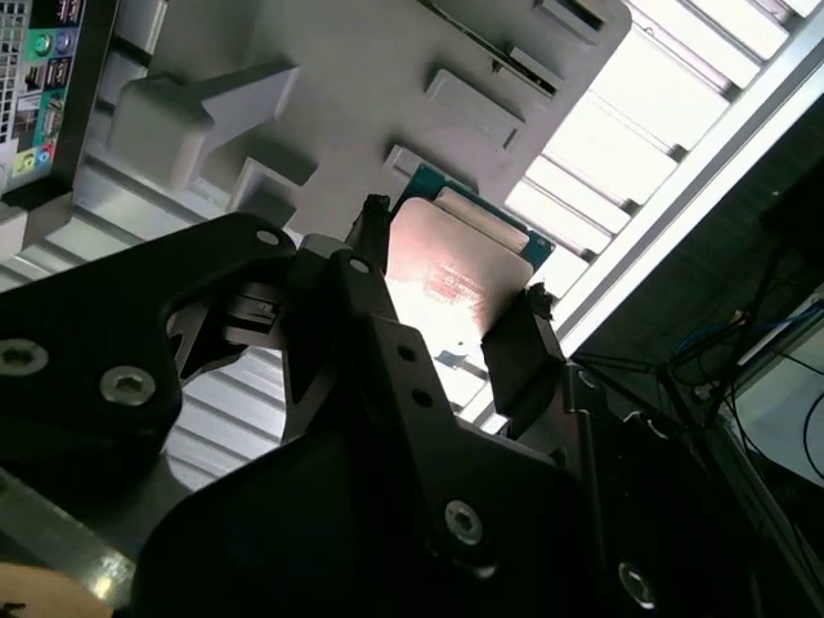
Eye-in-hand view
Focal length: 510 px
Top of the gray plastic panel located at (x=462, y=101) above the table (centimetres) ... 2
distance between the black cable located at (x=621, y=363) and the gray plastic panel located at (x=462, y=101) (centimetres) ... 120
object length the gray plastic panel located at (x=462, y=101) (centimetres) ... 5
